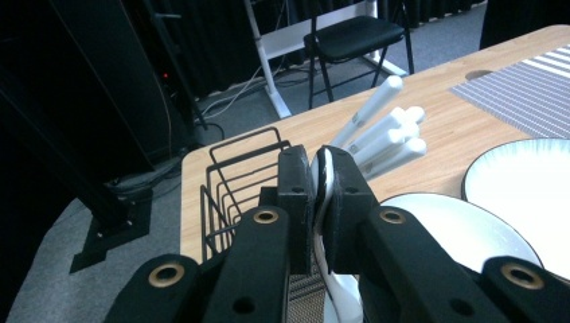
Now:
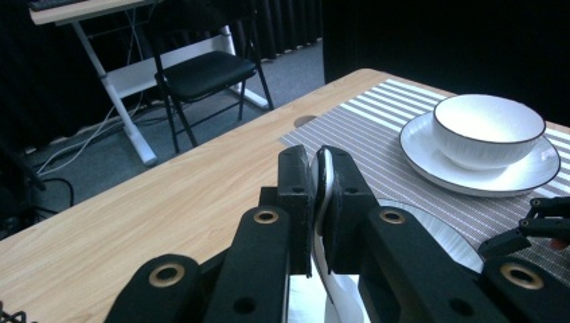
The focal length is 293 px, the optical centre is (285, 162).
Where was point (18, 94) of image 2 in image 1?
[194, 53]
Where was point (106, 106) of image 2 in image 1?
[254, 67]
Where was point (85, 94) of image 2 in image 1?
[239, 55]
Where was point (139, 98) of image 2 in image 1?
[280, 62]
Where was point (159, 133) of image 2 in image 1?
[294, 95]
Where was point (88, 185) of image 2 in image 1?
[234, 131]
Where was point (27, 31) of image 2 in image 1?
[207, 0]
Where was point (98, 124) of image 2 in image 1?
[245, 82]
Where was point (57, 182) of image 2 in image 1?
[212, 126]
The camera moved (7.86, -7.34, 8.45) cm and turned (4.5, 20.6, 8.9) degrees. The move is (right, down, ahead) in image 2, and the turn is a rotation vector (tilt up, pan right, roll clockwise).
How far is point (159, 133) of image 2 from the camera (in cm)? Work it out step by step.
Same point in image 1: (294, 95)
Lens distortion: small
Without the rotation = (294, 95) rotated by (-4.5, -20.6, -8.9) degrees = (177, 124)
Shift in x = 177 - 159 = 18 px
Pixels from centre = 177 - 285 = -108 px
Depth = (focal length · move right - pixels from centre · move ahead) / shift = (293 · 7.86 - (-108) · 8.45) / 18 = (2302.98 - (-912.6)) / 18 = 3215.58 / 18 = 178.6 cm
